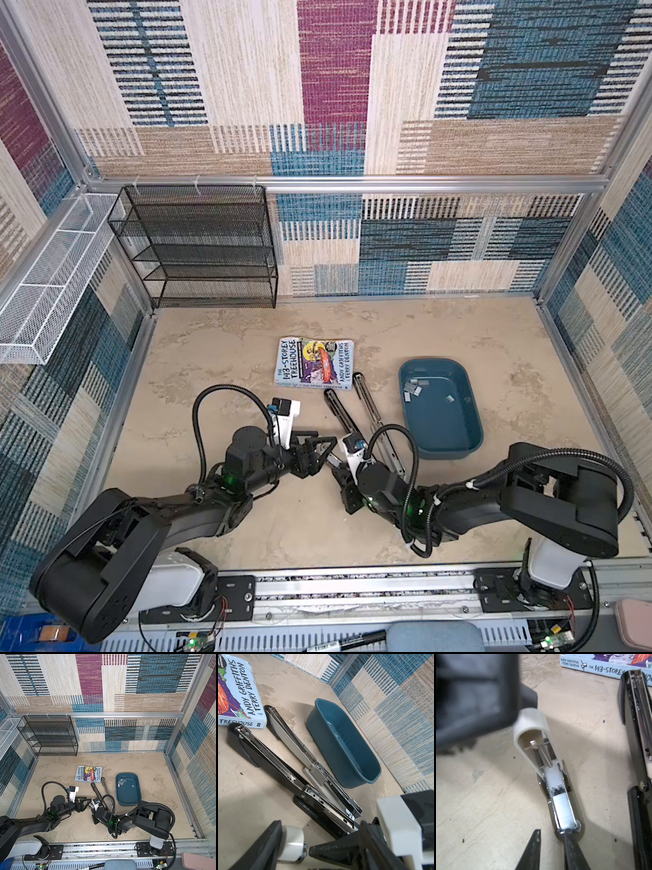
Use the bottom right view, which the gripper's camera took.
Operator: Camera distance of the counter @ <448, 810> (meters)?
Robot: 0.162 m
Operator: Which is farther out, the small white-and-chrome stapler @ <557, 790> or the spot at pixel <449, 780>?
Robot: The spot at pixel <449, 780>
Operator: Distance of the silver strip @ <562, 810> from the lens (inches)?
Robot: 4.3 in
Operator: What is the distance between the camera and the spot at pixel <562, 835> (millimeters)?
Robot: 106 mm
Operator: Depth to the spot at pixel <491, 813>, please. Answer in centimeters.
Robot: 14.5 cm
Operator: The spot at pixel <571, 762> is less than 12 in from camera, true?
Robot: Yes
